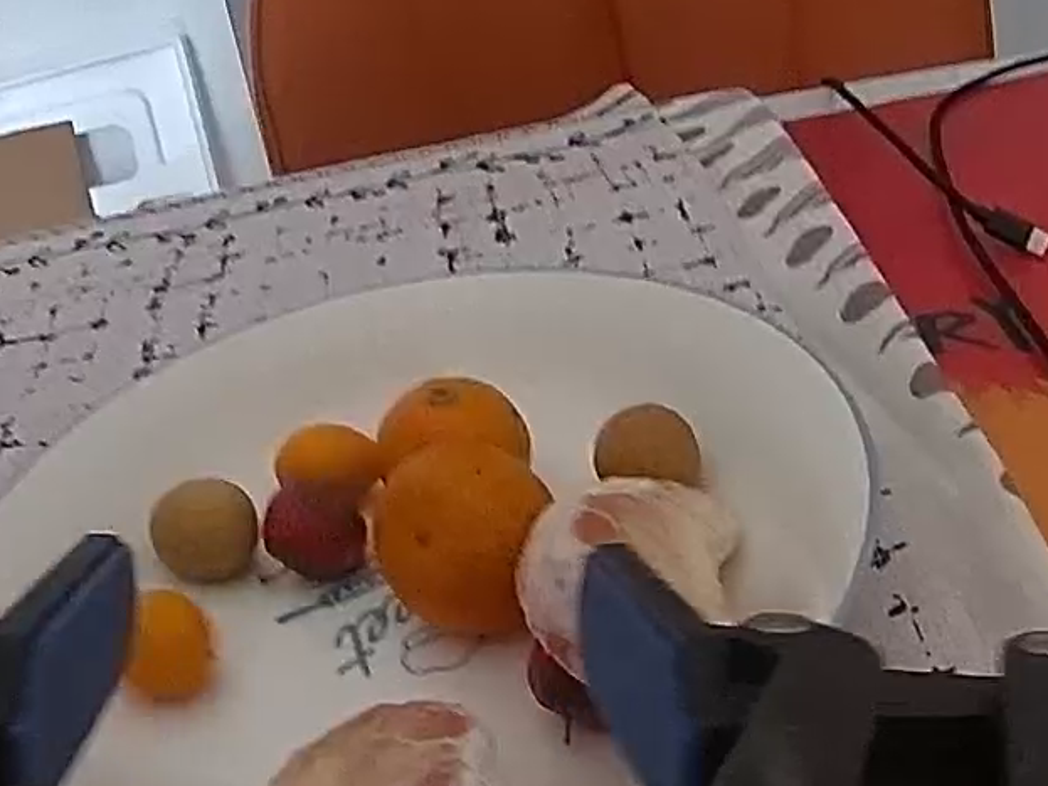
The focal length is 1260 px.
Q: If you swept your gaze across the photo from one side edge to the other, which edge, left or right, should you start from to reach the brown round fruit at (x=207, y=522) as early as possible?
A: Left
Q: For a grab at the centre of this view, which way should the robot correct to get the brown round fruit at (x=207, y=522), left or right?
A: Left
